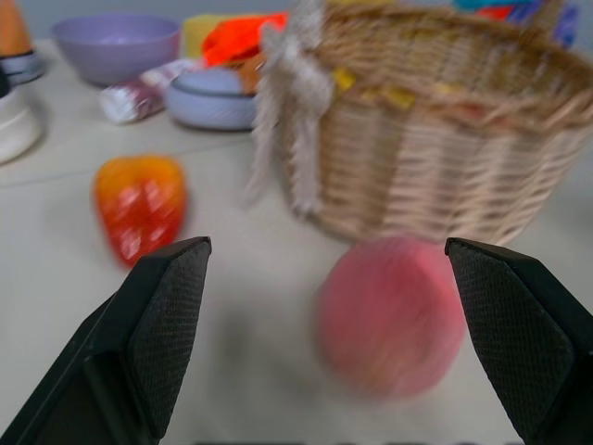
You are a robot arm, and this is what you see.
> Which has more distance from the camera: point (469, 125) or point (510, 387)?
point (469, 125)
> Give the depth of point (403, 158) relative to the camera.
18 cm
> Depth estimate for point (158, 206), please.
20 cm
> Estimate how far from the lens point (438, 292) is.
13 cm
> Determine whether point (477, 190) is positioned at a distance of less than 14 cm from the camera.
no
